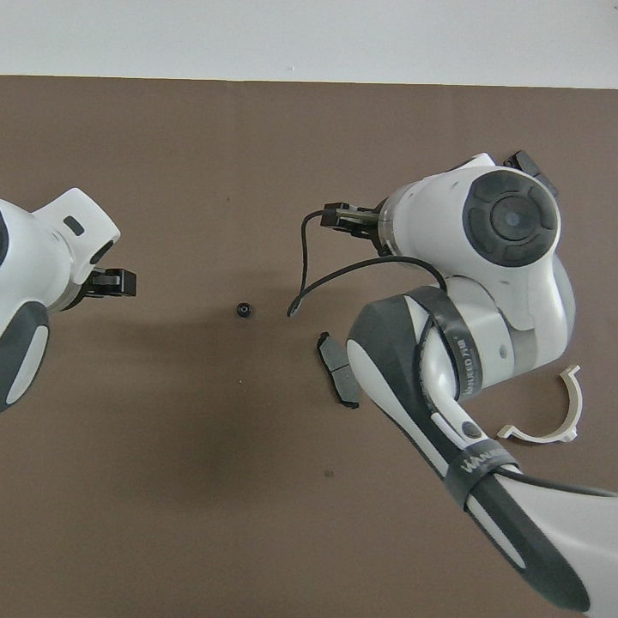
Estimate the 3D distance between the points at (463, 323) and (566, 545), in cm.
16.3
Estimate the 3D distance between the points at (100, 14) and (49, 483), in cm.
73.6
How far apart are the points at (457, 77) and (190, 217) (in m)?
0.482
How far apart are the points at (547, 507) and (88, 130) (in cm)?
79.9
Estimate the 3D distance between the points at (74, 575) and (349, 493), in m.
0.407
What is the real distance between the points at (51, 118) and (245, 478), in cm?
62.5
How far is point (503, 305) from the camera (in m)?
0.451
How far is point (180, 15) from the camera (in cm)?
94.8
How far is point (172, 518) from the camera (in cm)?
84.3
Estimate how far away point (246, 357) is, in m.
0.874
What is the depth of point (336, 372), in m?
0.859
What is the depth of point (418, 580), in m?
0.830
